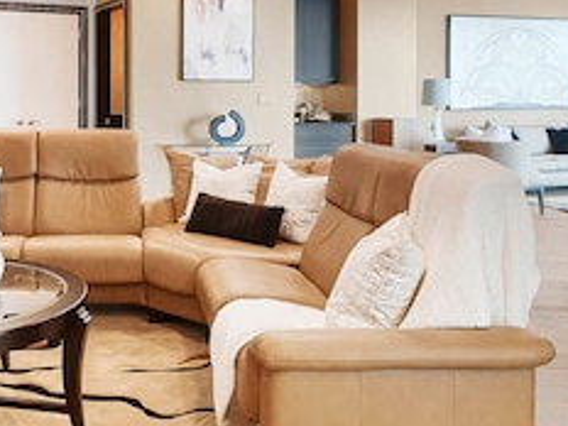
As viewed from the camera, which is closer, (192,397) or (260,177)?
(192,397)

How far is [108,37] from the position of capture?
711 centimetres

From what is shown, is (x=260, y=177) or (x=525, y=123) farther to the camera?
(x=525, y=123)

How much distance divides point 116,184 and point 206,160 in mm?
561

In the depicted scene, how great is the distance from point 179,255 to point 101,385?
78 centimetres

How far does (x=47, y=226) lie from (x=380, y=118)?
4693 millimetres

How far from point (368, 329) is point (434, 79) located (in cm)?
724

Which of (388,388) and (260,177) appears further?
(260,177)

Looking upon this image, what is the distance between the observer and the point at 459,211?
2208mm

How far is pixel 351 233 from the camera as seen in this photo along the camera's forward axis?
3.07 metres

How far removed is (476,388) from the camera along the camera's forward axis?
2.09 meters

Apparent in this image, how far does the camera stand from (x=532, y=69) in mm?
9781

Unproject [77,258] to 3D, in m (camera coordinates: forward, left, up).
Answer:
(3.53, 1.07, -0.23)

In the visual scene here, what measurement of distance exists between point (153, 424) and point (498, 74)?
318 inches

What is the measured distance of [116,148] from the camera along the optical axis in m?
4.07

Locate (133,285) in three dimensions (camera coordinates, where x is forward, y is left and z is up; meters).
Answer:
(3.69, 0.81, -0.37)

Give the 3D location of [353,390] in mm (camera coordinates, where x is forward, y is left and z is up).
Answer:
(2009, -166, -458)

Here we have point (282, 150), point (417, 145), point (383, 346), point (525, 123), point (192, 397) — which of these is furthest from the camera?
point (525, 123)

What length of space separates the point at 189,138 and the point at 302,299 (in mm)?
3898

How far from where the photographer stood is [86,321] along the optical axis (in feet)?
8.04

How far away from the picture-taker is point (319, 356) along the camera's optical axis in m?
1.96

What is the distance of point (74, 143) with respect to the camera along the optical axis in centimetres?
401

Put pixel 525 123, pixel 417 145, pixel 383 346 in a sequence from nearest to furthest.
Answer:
pixel 383 346, pixel 417 145, pixel 525 123
